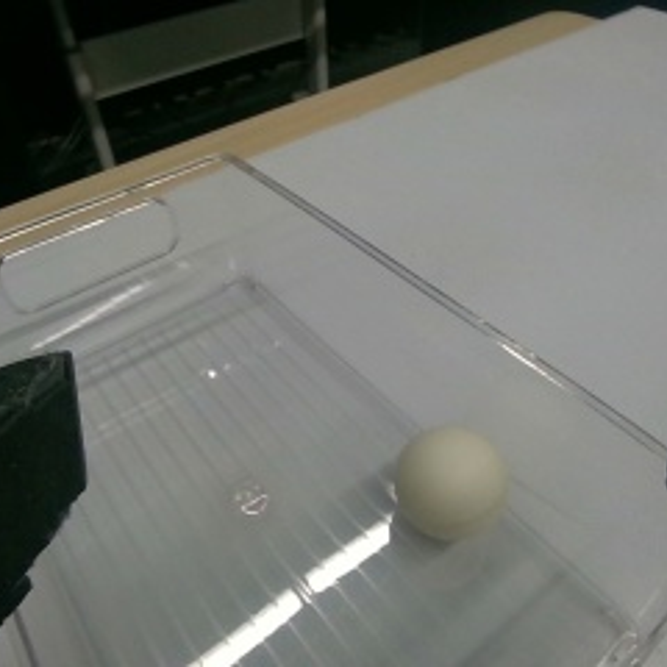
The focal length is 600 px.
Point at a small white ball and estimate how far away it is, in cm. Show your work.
Location: (448, 482)
Edges: (393, 484), (507, 484)
Apparent size = 507 − 393 = 114 px
Real size ≈ 4.0 cm
Depth = focal length × real size ÷ apparent size = 600 × 4.0 ÷ 114 = 21.1 cm
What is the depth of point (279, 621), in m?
0.209
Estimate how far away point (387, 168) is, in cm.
43.4
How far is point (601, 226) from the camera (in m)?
0.371
